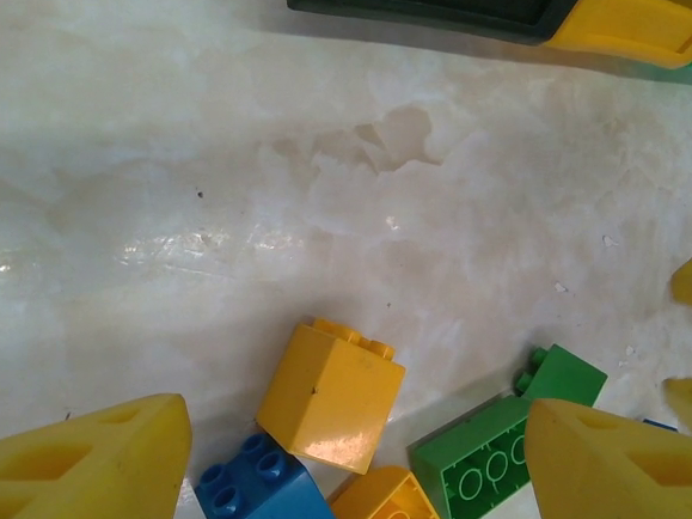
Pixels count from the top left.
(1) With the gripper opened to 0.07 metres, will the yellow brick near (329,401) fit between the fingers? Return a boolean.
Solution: True
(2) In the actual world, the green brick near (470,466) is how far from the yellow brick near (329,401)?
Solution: 0.086 metres.
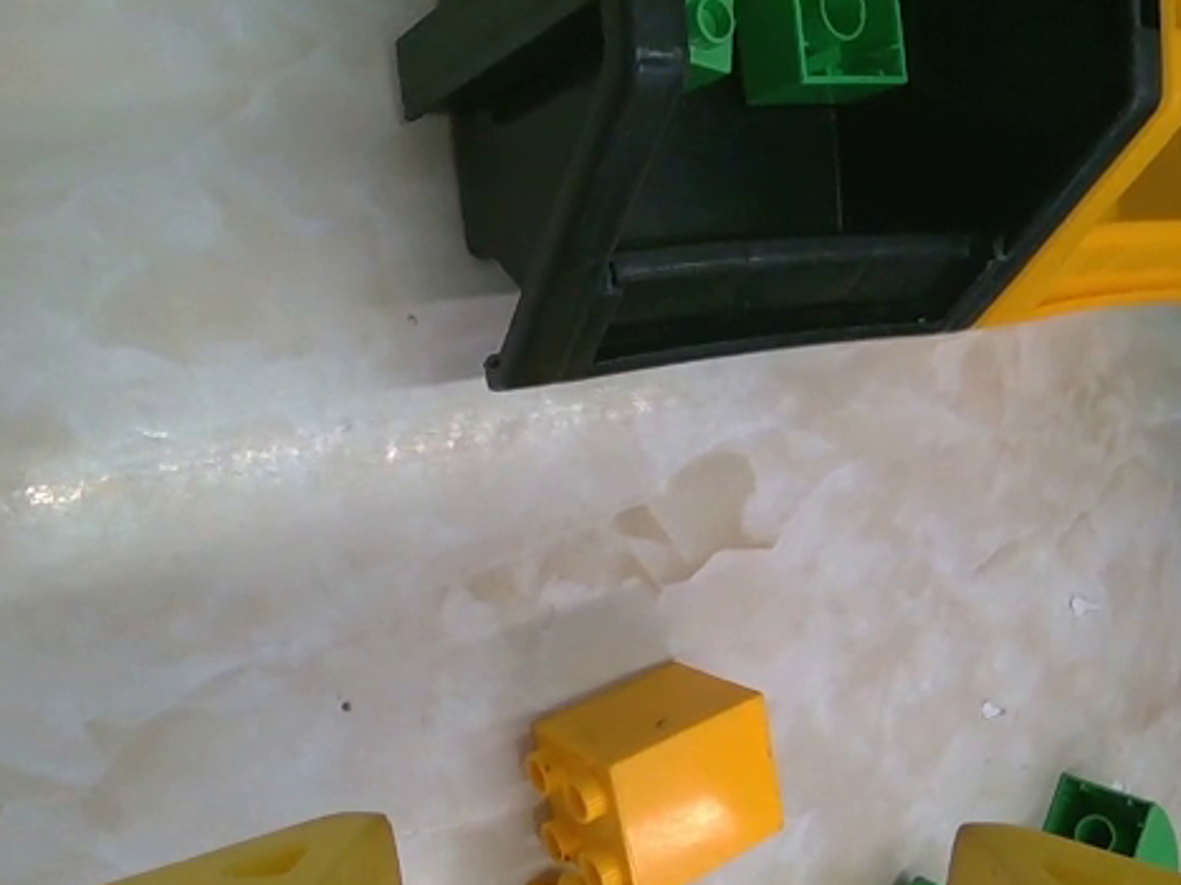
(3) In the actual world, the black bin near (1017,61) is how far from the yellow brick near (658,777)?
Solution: 0.160 metres.
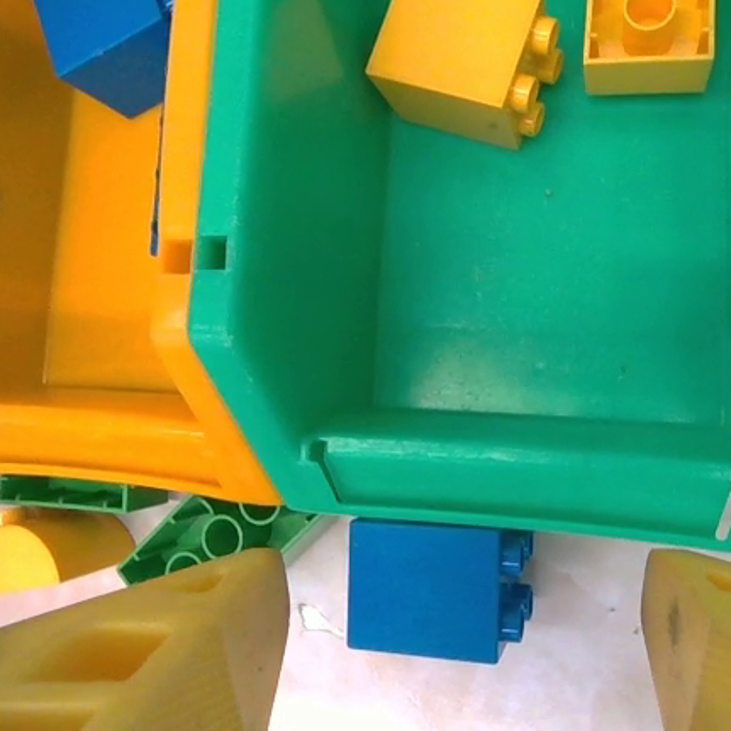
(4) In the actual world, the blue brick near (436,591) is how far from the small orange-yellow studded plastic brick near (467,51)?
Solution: 0.134 metres.
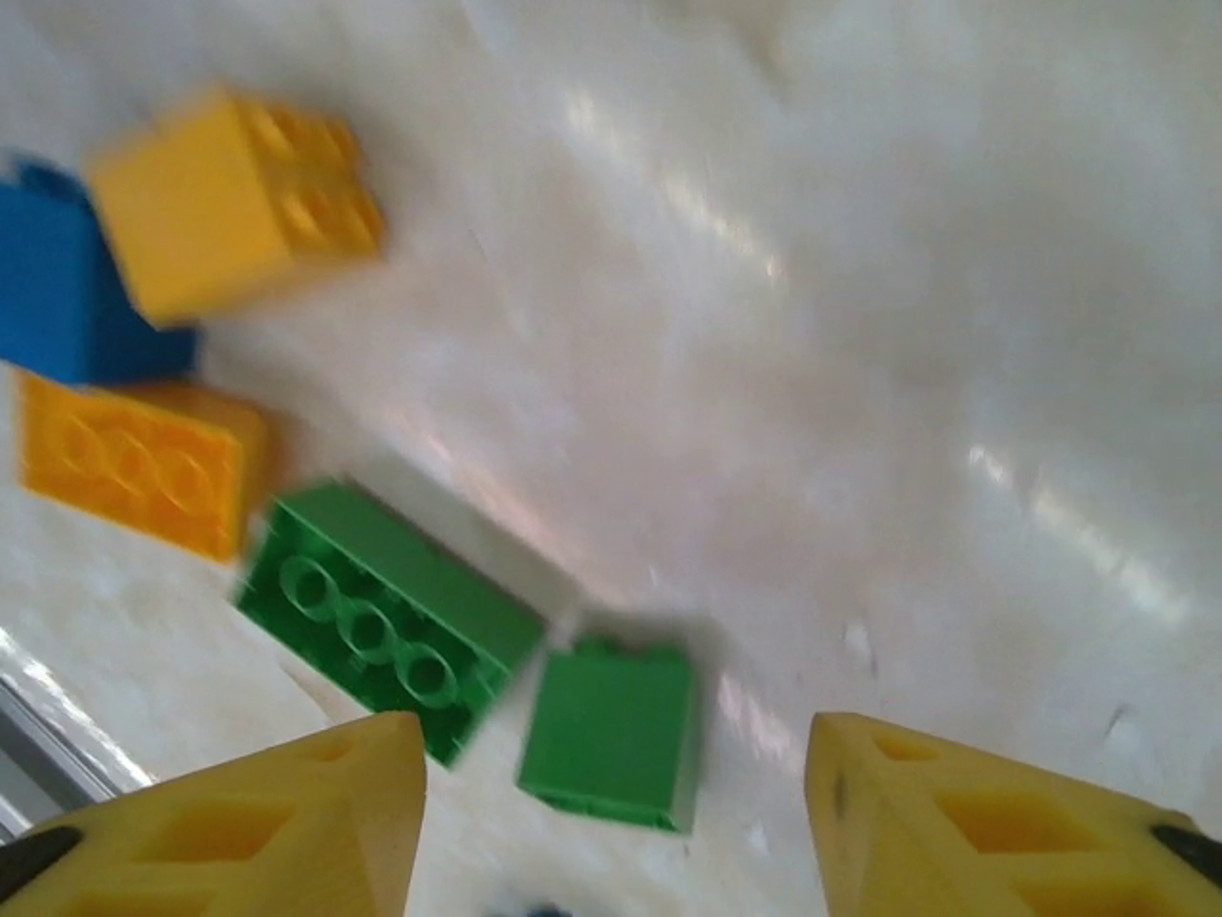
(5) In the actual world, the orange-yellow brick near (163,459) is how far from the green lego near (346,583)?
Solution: 0.052 metres.
